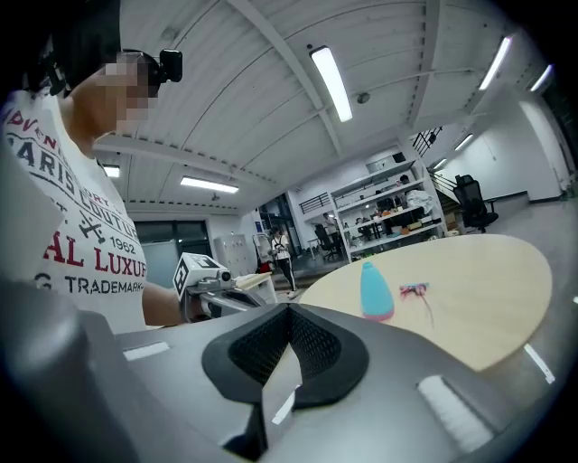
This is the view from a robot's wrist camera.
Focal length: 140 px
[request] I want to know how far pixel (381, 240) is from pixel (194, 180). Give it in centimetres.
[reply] about 349.5 centimetres
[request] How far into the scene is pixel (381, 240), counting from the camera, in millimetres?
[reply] about 2283 millimetres
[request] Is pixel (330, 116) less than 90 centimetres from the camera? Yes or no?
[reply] no
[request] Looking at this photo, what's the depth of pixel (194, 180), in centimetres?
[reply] about 193.7 centimetres
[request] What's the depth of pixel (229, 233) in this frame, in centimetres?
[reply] about 429.0 centimetres
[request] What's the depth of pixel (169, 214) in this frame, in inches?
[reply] about 113.7 inches
